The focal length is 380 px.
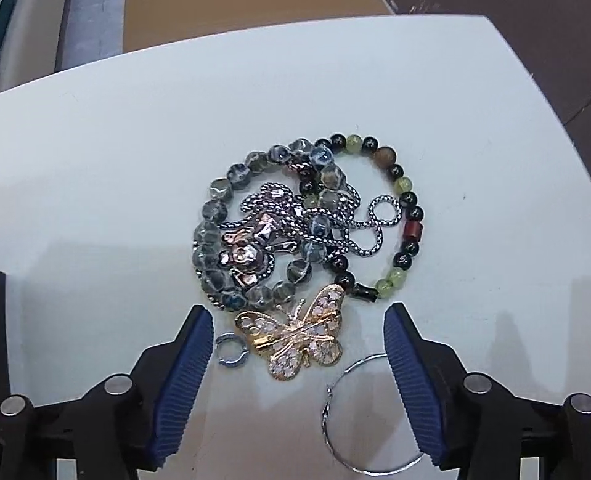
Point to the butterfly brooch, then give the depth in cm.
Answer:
(296,333), 14.2 cm

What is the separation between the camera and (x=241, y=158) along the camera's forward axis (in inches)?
6.37

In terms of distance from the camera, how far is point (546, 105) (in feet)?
0.653

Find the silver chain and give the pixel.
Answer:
(358, 227)

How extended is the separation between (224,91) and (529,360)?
0.196 meters

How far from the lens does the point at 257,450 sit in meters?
0.126

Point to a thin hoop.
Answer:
[370, 419]

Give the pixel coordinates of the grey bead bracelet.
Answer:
(222, 215)

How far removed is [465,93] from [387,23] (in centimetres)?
6.6

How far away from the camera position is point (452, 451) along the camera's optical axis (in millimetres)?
64

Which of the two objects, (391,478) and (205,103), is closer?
(391,478)

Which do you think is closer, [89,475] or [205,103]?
[89,475]

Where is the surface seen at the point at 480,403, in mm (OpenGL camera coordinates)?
(40, -36, -70)

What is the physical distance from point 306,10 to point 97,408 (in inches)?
37.92

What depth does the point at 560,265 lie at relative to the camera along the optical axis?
0.165 m

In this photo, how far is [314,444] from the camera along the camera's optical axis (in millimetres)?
130

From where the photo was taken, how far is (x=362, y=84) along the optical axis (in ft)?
0.602

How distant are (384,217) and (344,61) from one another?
90 mm

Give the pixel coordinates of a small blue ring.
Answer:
(228,352)

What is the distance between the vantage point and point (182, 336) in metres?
0.099

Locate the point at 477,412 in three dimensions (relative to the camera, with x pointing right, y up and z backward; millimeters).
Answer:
(39, -38, -69)

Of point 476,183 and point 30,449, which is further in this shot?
point 476,183
